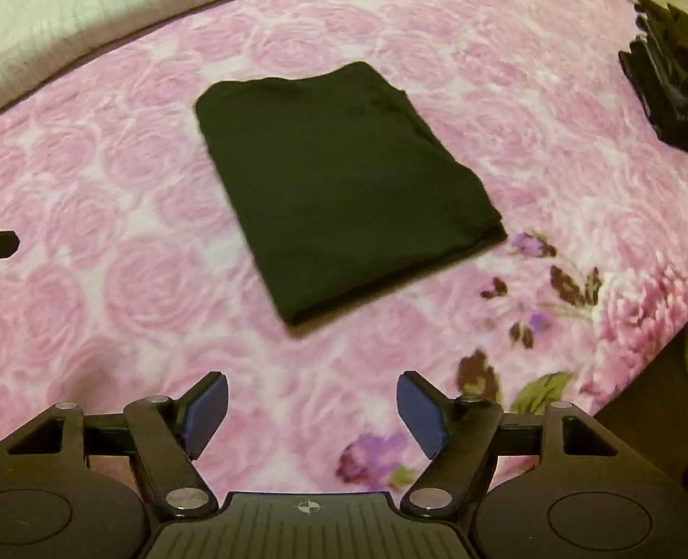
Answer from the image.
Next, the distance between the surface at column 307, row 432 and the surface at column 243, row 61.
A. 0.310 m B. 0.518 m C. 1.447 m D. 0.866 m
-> B.
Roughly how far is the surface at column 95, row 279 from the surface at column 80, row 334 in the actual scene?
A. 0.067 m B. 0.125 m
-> A.
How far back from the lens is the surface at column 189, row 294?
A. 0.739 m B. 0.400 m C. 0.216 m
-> B.
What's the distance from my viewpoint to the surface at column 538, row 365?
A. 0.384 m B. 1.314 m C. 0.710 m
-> A.
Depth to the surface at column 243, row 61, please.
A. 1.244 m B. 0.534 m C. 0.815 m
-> B.
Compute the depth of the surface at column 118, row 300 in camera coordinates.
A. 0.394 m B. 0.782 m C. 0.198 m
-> A.
